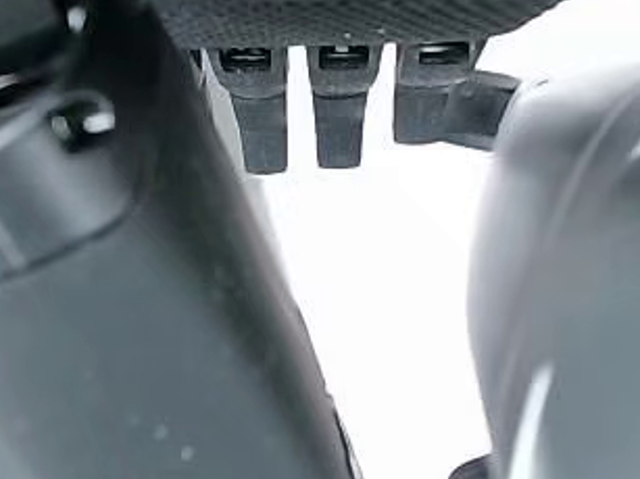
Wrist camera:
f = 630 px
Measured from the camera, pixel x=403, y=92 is 14 centimetres away.
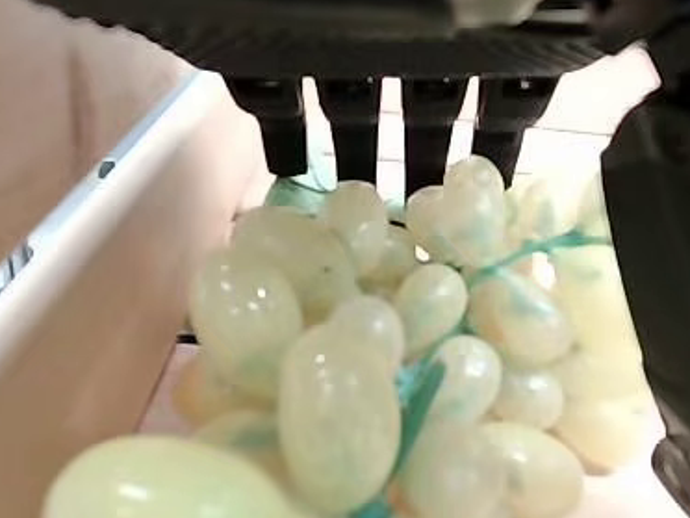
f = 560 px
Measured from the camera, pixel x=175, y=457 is 8 centimetres away.
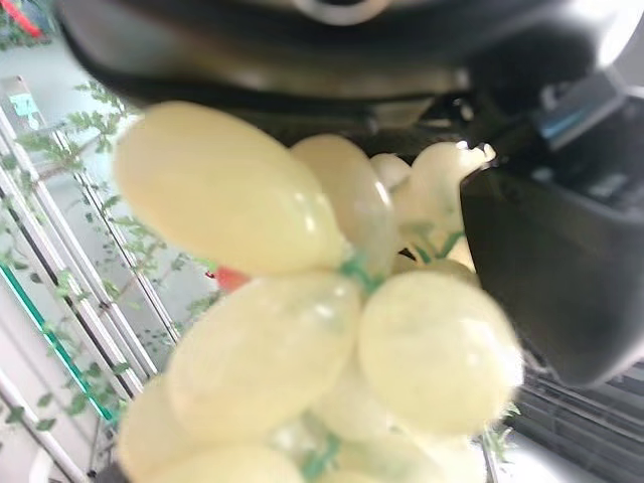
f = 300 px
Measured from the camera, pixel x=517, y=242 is 7 centimetres away.
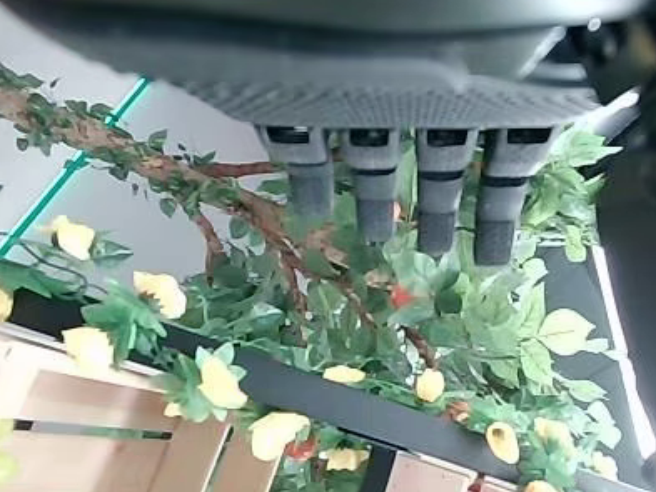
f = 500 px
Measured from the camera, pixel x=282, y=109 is 8 centimetres away.
